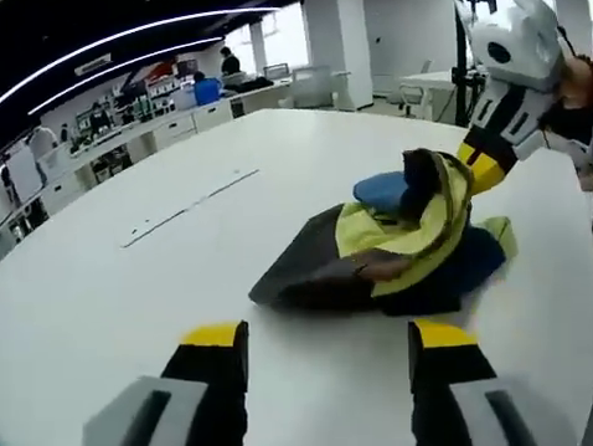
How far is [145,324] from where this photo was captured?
0.230 m

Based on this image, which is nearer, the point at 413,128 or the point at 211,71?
the point at 413,128

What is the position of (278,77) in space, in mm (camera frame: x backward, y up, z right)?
(-4123, 2545, -372)

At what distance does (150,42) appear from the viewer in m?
4.622

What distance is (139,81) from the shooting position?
4557mm

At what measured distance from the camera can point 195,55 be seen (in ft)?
18.336

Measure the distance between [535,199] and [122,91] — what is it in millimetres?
6745

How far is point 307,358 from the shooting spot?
180 mm

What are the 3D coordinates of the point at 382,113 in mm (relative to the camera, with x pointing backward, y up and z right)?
(-3664, 1699, 1313)

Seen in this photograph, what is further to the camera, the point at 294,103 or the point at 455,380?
the point at 294,103

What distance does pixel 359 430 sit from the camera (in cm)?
12.6

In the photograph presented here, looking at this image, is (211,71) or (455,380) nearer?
(455,380)

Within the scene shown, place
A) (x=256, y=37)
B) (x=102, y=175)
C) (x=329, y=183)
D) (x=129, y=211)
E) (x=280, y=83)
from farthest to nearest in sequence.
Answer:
(x=256, y=37) → (x=102, y=175) → (x=280, y=83) → (x=129, y=211) → (x=329, y=183)

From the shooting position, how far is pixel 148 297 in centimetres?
26.3

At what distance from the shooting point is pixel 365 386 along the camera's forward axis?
0.152 meters

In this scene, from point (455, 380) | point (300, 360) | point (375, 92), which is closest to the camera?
point (455, 380)

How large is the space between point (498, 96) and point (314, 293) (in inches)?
9.69

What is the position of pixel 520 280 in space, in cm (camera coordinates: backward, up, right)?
(-17.8, -5.8, 21.1)

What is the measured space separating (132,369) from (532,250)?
43.1 cm

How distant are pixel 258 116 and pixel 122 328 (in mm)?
941

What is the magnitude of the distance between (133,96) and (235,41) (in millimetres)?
3069

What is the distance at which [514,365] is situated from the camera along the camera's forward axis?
0.122m

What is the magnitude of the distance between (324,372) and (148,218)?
40.6 centimetres
